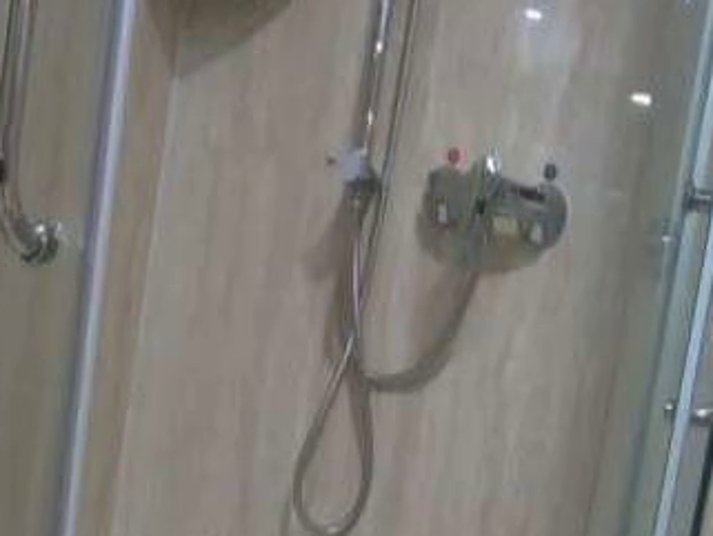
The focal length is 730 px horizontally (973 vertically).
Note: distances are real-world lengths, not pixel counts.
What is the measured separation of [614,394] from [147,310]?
2.540 feet

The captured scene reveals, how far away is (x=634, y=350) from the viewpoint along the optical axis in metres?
1.087

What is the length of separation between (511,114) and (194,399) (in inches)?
24.59

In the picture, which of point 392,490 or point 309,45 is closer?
point 392,490

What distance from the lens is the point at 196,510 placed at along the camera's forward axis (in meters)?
1.210

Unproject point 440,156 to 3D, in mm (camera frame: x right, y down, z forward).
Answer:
(132, -128, 1184)

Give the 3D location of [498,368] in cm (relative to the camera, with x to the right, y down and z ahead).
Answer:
(21.8, 11.8, 113.1)

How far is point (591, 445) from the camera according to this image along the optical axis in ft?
3.589

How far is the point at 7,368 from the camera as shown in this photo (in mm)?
970

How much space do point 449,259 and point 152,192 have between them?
20.52 inches

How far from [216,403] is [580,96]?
683 mm

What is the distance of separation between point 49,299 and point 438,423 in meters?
0.608

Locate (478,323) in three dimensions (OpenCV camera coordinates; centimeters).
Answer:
(18.9, 6.7, 114.4)

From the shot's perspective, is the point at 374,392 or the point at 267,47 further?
the point at 267,47

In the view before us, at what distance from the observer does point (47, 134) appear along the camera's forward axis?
1.000 metres

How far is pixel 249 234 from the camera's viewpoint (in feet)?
4.062

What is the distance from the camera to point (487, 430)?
112.5 cm

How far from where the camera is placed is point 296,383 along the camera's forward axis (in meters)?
1.195

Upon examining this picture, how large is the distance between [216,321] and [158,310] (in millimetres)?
111

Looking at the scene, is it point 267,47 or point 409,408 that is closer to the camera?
point 409,408

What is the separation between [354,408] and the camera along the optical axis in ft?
3.841
